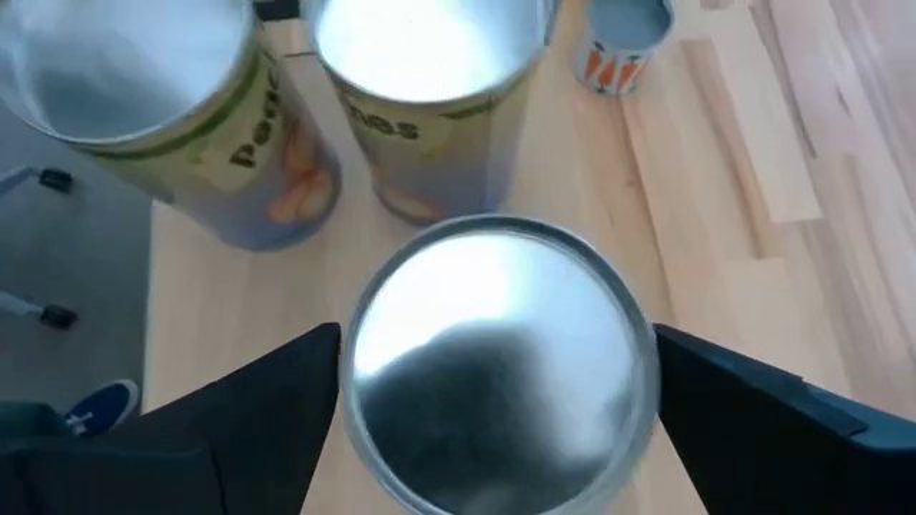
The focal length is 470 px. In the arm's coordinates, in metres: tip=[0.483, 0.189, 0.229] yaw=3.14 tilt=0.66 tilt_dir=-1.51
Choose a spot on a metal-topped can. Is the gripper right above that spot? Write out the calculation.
Metal-topped can: at (494, 356)
Where the gripper would land: (501, 338)
Offset right in the image ~ -0.002 m
Offset up in the image ~ -0.005 m
Image right, in the arm's axes = (cos(yaw), sin(yaw)) = (cos(3.14), sin(3.14)) = (-1.000, 0.002)
Image up, in the arm's axes = (-sin(yaw), cos(yaw)) = (-0.002, -1.000)
Move = offset right * image right + offset up * image up = -0.002 * (-1.000, 0.002) + (-0.005) * (-0.002, -1.000) = (0.002, 0.005) m
Target = tip + move = (0.483, 0.189) + (0.002, 0.005) = (0.485, 0.194) m
Distance to move = sqrt(0.002**2 + 0.005**2) = 0.005 m
Lined up (within 0.02 m)? 0.005 < 0.02, so yes
